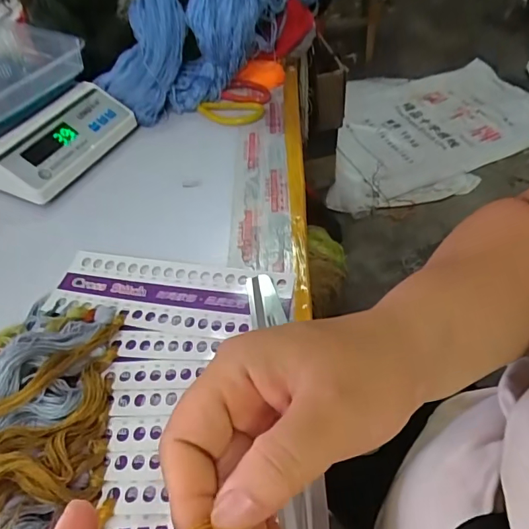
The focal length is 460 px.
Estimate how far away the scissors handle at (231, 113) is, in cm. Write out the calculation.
Endpoints: (197, 110), (264, 114)
Actual size ≈ 9.8 cm
Size in pixels = √((264 − 197)² + (114 − 110)²) = 67 px
Distance = focal length × actual size ÷ size in pixels = 460 × 9.8 ÷ 67 = 67.3 cm
